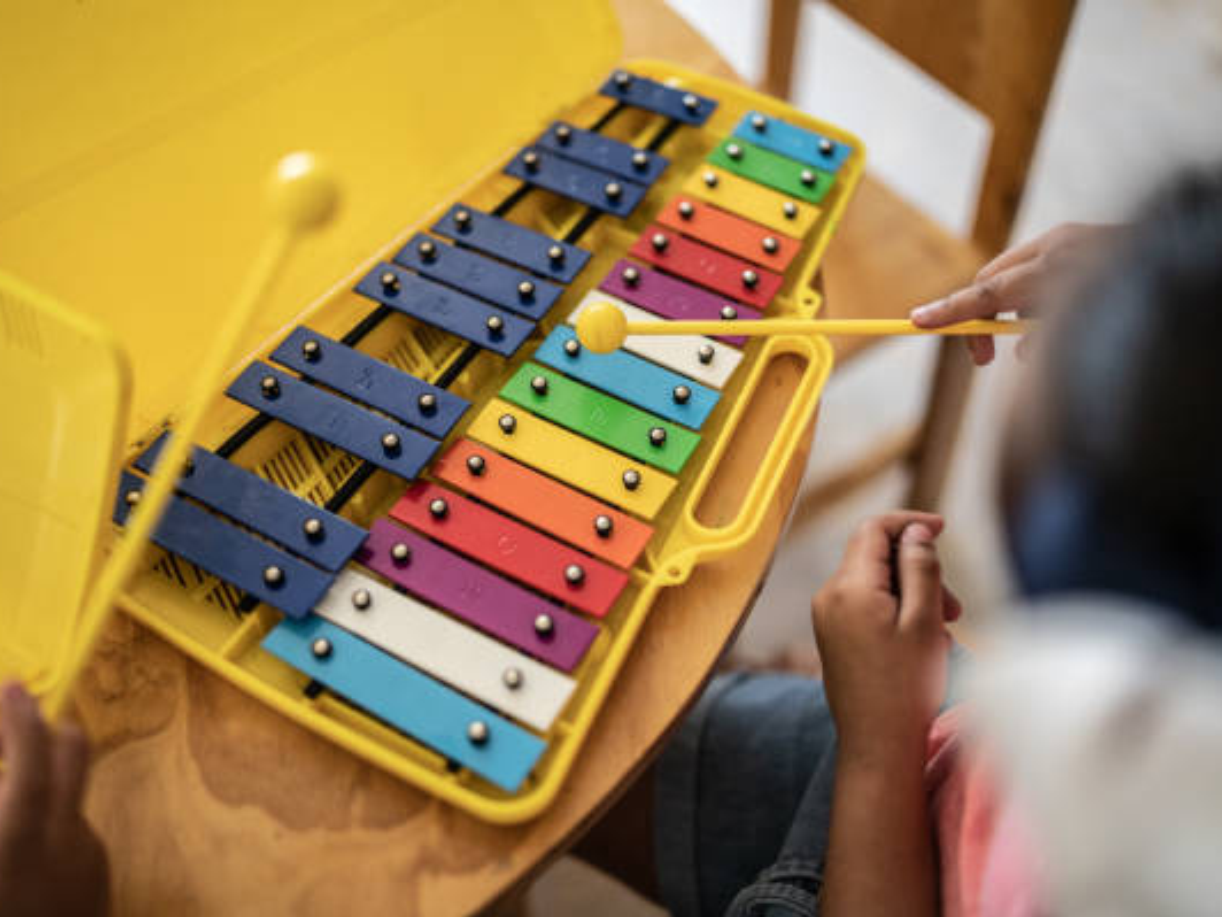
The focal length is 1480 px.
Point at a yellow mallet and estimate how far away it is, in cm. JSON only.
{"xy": [614, 327], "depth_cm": 65.2}
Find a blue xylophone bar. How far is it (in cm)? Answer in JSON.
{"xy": [265, 506], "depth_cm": 62.1}
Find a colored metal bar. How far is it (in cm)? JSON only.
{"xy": [407, 699], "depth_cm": 57.3}
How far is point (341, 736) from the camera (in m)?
0.567
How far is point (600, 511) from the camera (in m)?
0.623
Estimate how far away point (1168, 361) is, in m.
0.400
